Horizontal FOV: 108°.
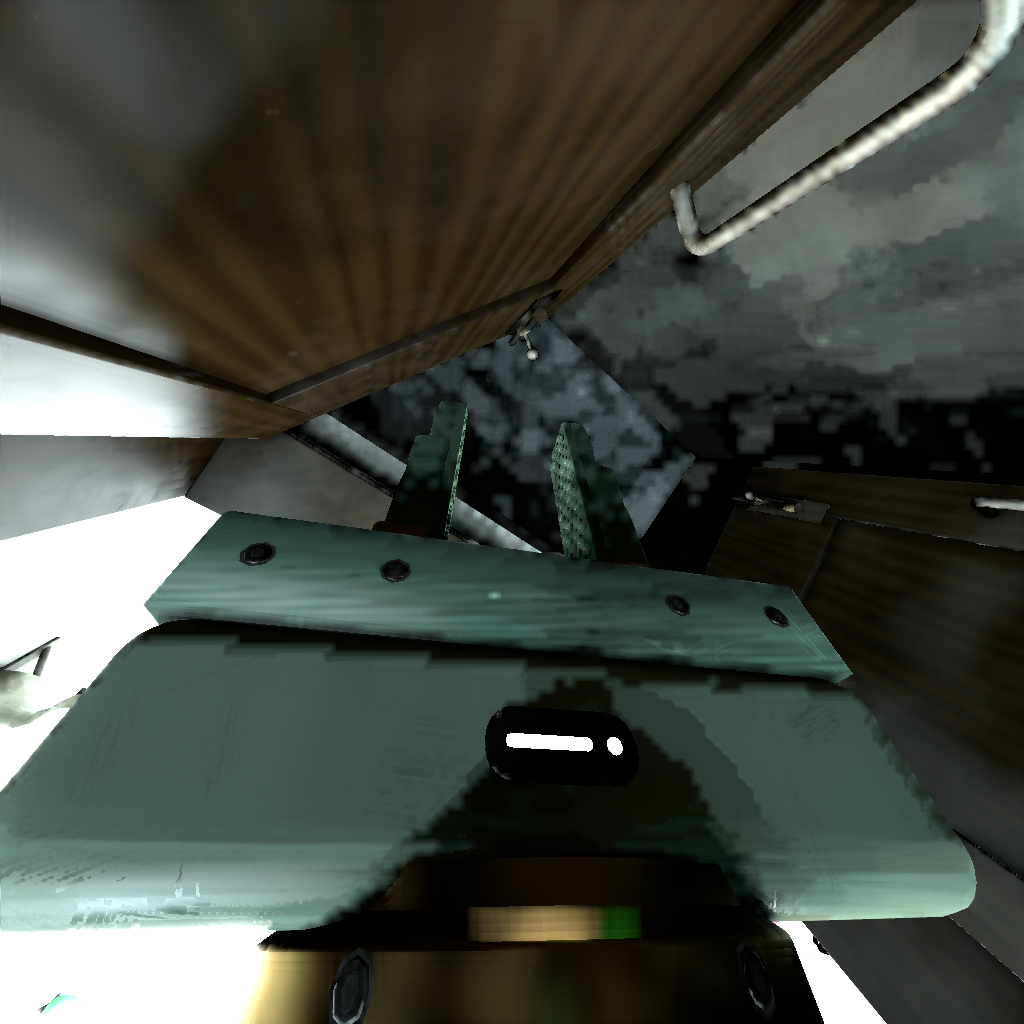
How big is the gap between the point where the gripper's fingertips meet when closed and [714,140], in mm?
168

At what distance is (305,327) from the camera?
0.617 feet

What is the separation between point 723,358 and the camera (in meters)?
1.019

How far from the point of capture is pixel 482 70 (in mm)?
90

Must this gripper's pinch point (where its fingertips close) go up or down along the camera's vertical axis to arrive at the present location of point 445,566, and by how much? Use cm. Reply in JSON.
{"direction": "down", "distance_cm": 4.1}

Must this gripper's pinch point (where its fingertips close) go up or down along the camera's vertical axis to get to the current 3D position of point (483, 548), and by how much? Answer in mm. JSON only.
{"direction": "down", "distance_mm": 38}

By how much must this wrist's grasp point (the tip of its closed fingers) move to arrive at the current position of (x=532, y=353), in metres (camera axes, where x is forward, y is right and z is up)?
(0.262, 0.024, 0.147)

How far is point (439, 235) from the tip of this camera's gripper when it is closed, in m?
0.093

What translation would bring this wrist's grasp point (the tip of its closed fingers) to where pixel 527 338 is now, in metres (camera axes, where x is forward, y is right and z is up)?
(0.261, 0.018, 0.163)

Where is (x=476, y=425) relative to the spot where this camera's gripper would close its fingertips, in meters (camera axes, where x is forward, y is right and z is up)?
(1.235, -0.134, 0.295)

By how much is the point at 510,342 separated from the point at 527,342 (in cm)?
4.7

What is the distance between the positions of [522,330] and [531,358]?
30 mm

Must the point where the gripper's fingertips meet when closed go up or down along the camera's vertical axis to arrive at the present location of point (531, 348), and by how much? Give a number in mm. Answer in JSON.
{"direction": "up", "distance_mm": 153}

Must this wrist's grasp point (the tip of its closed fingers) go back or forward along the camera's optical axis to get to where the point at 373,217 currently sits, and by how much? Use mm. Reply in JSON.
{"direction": "back", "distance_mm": 23}

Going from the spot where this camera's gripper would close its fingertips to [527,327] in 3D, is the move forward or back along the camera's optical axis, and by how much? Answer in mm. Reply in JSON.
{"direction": "forward", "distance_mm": 240}

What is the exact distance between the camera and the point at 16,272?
86 millimetres

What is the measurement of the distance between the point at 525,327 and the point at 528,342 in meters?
0.020

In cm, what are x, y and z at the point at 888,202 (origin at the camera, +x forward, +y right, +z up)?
(53.7, 55.2, 45.4)

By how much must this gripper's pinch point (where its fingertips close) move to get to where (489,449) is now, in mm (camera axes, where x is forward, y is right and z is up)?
(1265, -86, 210)

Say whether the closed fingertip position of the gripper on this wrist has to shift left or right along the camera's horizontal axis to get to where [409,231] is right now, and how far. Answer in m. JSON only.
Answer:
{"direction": "left", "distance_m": 0.040}
